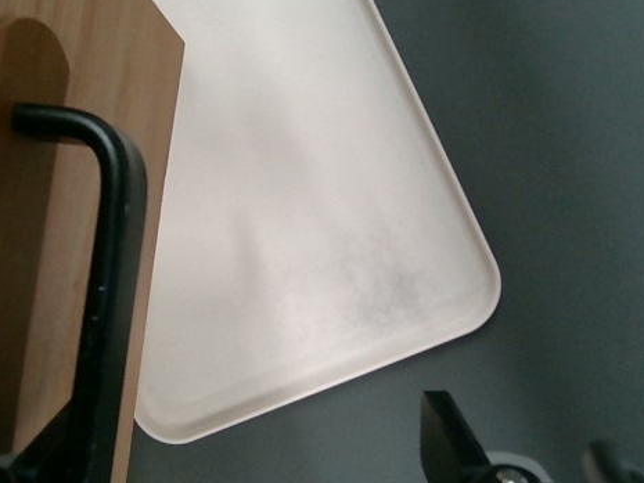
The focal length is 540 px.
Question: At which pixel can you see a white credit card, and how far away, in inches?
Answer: I'd need a view that shows the white credit card, and this one doesn't.

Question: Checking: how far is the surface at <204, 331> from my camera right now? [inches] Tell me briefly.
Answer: The surface at <204, 331> is at a depth of 14.9 in.

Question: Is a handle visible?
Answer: Yes

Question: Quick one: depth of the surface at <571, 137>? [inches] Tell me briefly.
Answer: The camera is separated from the surface at <571, 137> by 14.2 in.

